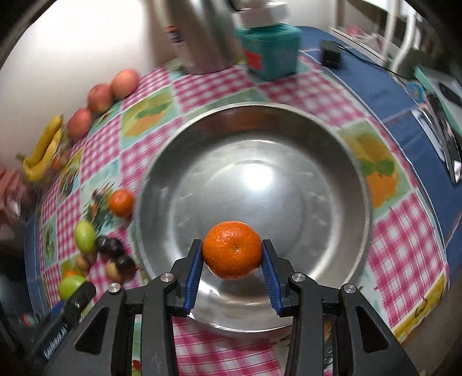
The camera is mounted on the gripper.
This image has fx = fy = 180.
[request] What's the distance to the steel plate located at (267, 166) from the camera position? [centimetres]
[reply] 18.7 cm.
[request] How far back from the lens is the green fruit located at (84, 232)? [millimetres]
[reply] 182 mm.
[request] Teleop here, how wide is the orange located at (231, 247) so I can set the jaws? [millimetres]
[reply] 36 mm.
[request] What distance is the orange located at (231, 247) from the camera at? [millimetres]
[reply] 99 mm.
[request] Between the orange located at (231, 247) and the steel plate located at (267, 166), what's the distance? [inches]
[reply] 4.5 in.
